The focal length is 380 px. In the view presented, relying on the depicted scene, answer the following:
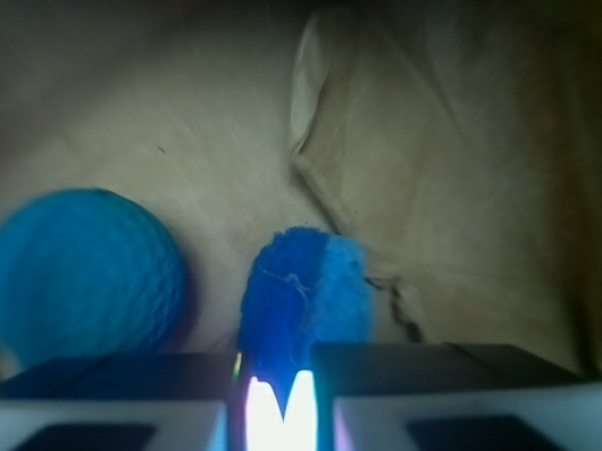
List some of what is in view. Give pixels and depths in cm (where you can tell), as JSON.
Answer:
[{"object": "round teal-blue ball", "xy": [84, 274], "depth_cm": 6.7}, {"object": "blue sponge", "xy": [303, 291]}]

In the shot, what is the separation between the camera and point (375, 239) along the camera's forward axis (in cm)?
10.9

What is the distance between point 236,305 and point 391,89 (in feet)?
0.26

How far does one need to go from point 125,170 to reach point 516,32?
11.2 cm

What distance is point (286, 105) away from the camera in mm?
110

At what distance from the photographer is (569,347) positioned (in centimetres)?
11.8

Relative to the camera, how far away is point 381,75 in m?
0.12

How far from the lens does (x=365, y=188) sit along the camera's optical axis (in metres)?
0.11

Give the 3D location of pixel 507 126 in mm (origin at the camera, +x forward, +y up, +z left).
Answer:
(116, 30, -62)

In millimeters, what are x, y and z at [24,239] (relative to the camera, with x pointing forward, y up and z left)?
(65, -2, 52)

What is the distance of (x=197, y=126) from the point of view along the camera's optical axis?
0.339 feet

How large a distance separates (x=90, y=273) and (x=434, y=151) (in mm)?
100

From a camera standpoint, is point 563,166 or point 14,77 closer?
point 14,77

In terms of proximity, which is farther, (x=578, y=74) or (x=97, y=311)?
(x=578, y=74)

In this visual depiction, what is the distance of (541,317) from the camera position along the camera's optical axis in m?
0.12

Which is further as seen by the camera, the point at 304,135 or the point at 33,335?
the point at 304,135

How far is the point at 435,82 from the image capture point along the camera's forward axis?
0.383ft
